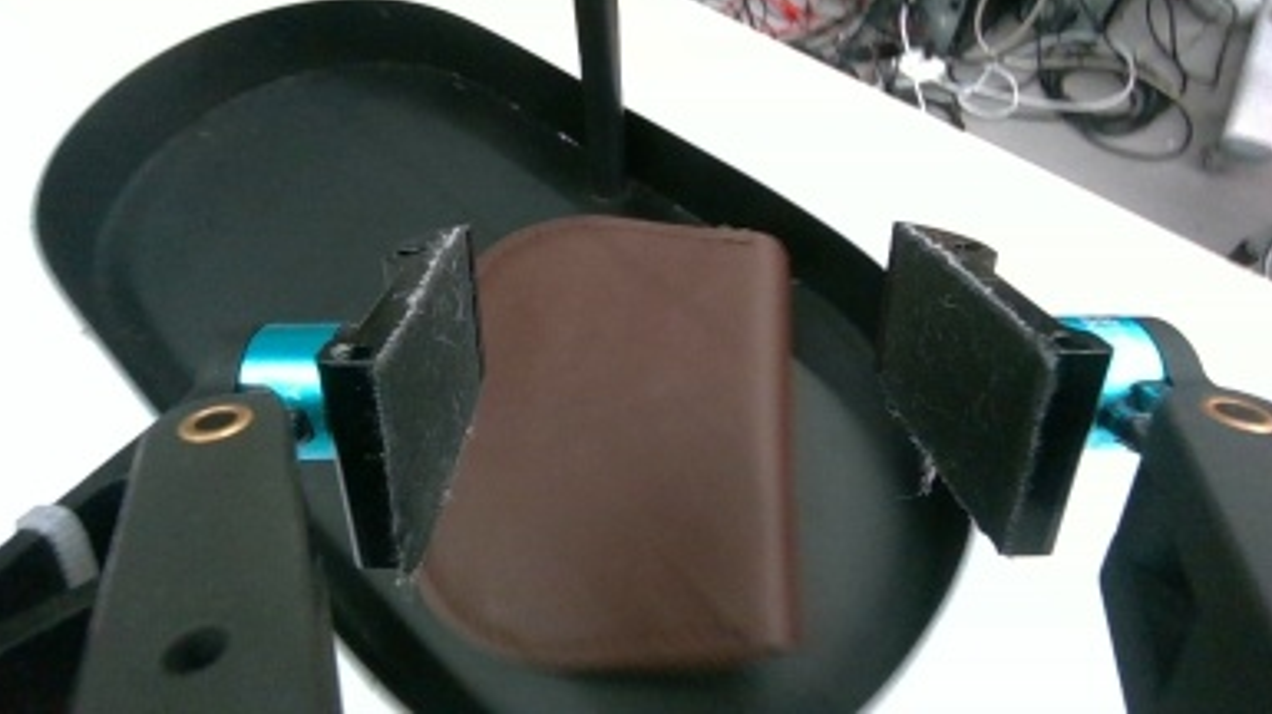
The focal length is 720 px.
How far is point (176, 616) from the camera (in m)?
0.050
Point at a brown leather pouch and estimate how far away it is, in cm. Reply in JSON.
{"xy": [612, 563], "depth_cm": 15.9}
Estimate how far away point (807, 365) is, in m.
0.197
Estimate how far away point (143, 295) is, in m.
0.222
